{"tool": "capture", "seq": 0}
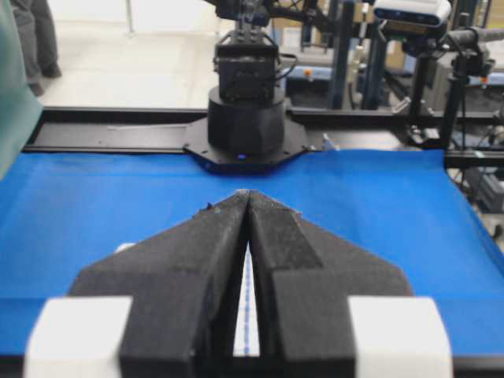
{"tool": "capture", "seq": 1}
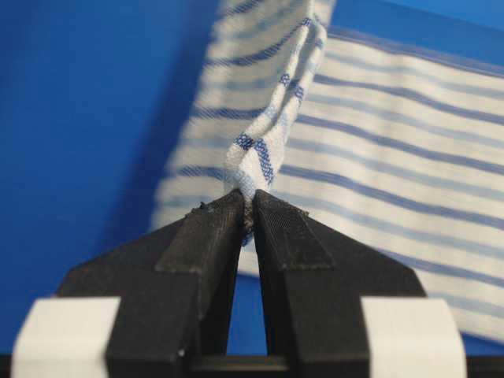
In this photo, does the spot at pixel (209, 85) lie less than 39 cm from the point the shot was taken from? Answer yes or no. Yes.
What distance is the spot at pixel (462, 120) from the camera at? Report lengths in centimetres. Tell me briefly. Maybe 24.4 cm.
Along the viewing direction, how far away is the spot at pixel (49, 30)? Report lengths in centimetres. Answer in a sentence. The camera is 25.8 cm from the spot at pixel (49, 30).
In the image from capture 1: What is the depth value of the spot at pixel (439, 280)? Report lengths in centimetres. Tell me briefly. Somewhere near 9.1 cm.
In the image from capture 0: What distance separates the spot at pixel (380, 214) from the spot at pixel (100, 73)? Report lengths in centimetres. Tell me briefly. About 418.9 cm, straight-line.
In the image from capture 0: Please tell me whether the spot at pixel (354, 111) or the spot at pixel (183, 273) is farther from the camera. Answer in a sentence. That would be the spot at pixel (354, 111).
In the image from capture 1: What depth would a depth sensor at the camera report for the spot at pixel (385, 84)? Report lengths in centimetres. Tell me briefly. 25.0 cm.
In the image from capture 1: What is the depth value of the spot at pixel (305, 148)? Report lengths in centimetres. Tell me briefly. About 23.7 cm from the camera.
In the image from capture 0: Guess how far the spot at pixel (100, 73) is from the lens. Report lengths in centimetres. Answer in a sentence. It's 446.9 cm away.
